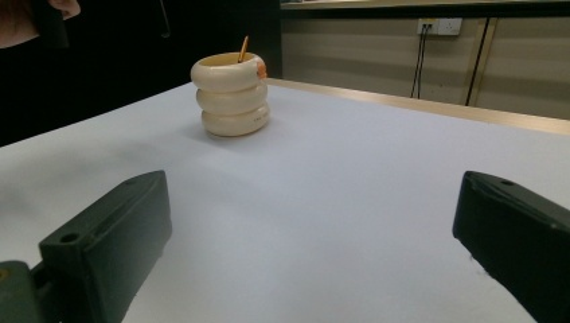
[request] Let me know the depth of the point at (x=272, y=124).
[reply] Somewhere near 440 millimeters.
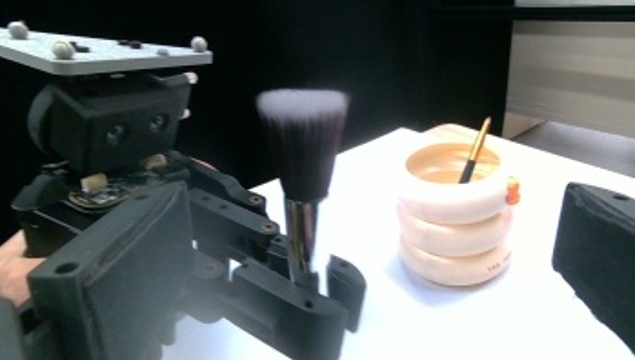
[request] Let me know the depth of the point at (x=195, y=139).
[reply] Somewhere near 945 millimeters.
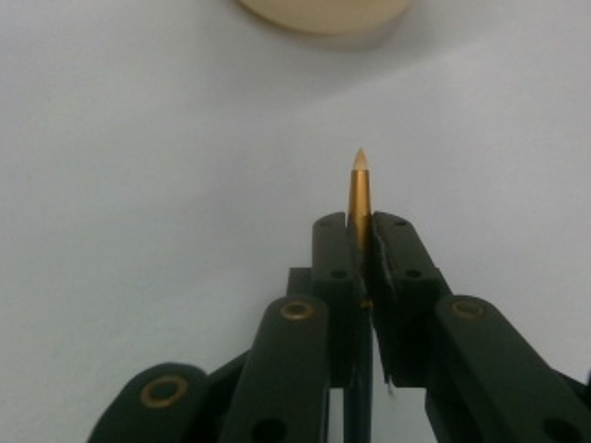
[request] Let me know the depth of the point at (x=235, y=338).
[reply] Somewhere near 138 millimeters.
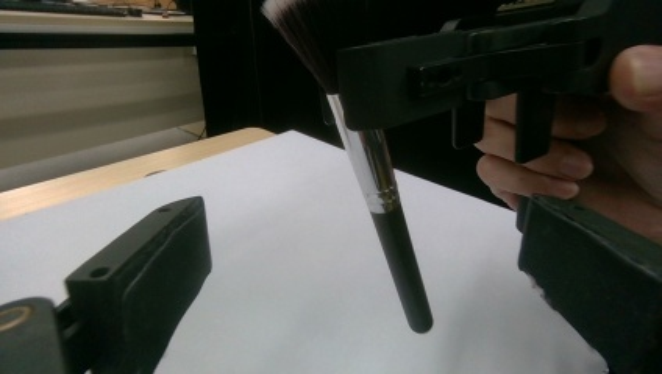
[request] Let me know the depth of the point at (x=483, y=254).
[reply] Somewhere near 366 millimeters.
